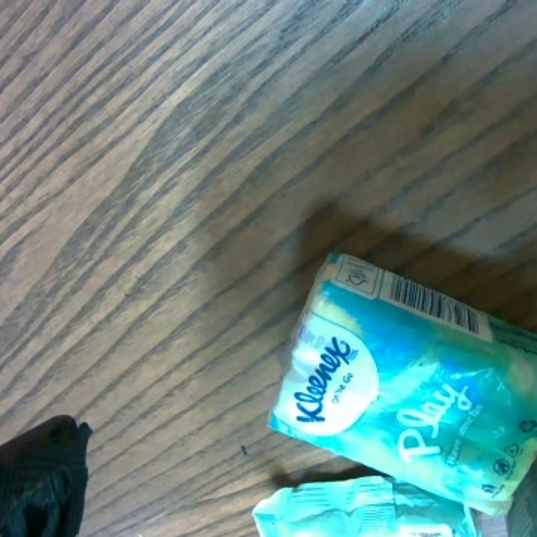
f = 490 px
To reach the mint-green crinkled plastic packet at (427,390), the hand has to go right.
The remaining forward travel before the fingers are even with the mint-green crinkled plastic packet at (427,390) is 3 cm.
